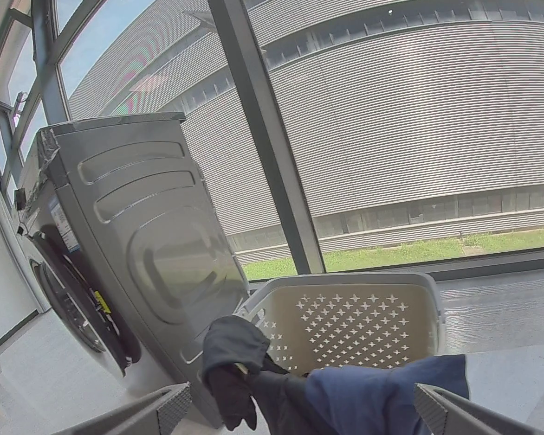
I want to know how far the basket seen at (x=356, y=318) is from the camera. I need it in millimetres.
489 millimetres

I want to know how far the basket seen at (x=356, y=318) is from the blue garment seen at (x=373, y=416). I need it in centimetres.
30.6 centimetres

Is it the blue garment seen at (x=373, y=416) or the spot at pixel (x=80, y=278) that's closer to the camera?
the blue garment seen at (x=373, y=416)

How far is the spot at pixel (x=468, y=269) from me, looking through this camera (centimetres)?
77.6 centimetres

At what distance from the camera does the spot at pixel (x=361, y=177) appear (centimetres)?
93.5 centimetres

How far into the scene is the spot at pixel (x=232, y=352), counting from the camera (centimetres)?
34.8 centimetres

